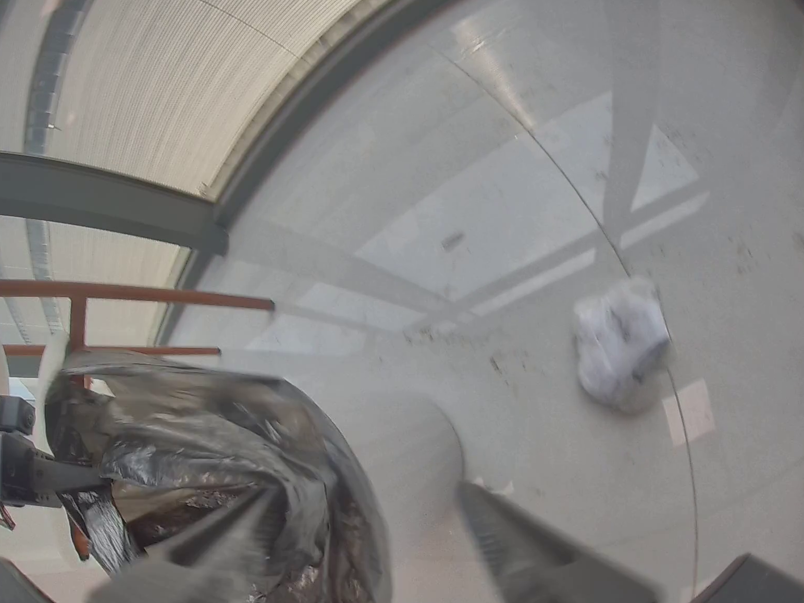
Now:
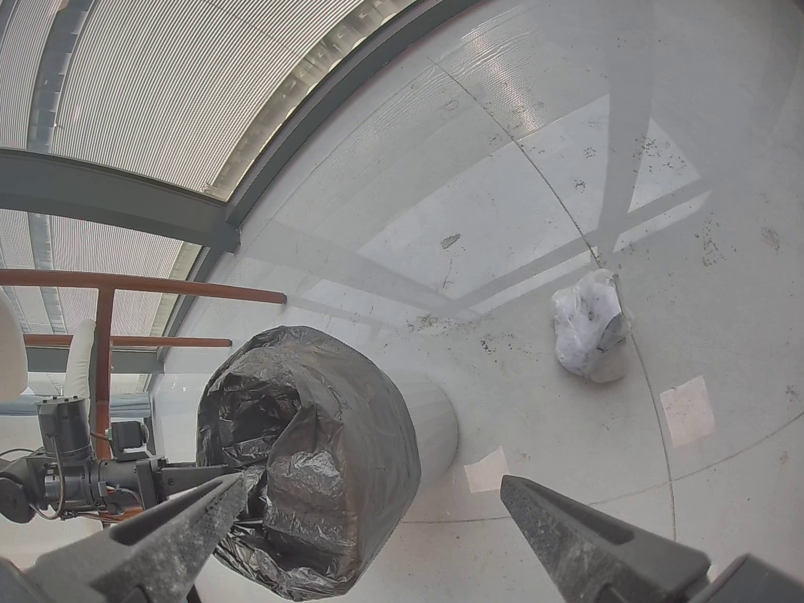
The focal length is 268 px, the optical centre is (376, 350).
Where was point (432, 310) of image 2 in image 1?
[432, 321]
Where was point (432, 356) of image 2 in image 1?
[432, 374]
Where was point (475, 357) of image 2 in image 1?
[483, 377]
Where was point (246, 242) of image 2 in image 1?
[235, 244]
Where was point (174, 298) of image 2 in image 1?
[163, 306]
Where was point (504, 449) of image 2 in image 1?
[515, 484]
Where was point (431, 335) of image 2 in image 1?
[431, 350]
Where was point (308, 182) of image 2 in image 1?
[298, 179]
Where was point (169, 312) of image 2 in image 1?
[160, 320]
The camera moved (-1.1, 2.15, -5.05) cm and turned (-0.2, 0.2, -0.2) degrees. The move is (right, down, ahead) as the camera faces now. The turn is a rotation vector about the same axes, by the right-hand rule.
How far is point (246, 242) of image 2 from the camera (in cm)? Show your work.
In image 1: (235, 244)
Lens distortion: too large to triangulate
Estimated depth ≈ 81.1 cm
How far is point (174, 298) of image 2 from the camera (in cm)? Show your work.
In image 1: (163, 306)
Lens distortion: too large to triangulate
Estimated depth ≈ 124.3 cm
